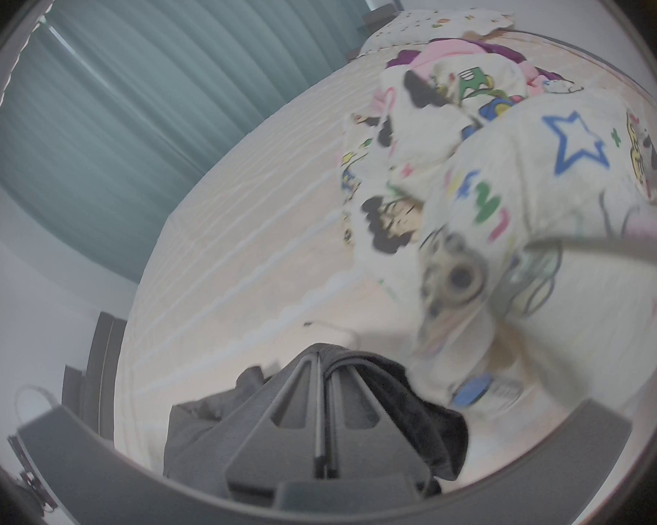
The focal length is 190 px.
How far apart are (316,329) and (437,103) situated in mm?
182

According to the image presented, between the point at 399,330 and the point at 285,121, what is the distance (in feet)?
2.37

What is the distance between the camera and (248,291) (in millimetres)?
221

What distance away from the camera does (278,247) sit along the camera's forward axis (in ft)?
0.76

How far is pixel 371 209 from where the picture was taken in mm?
137

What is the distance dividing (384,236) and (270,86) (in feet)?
4.79

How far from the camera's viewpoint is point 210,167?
1.20 metres

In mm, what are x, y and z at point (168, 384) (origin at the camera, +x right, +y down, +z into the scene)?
(-261, 204, 221)

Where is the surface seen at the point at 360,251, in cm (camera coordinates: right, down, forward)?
(2.4, -0.8, 14.1)

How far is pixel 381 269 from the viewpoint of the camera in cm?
13.2

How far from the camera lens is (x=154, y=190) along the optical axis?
1118mm

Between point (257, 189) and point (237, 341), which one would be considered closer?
point (237, 341)

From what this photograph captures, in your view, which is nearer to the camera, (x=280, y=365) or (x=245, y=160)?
(x=280, y=365)

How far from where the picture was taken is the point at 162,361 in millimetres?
257

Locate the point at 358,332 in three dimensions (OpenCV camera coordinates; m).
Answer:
(0.023, 0.052, 0.137)

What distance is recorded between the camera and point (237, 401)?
0.436ft

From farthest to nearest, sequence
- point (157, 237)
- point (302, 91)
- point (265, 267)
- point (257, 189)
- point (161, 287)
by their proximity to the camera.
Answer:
point (157, 237)
point (302, 91)
point (161, 287)
point (257, 189)
point (265, 267)

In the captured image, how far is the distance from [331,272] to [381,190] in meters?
0.08

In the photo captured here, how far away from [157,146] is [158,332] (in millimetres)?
1420

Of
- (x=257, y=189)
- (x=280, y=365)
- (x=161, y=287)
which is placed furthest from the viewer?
(x=161, y=287)

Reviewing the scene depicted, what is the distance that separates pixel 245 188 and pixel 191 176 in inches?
49.82

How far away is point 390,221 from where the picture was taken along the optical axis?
13.0cm

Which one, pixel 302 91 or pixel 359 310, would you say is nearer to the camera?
pixel 359 310
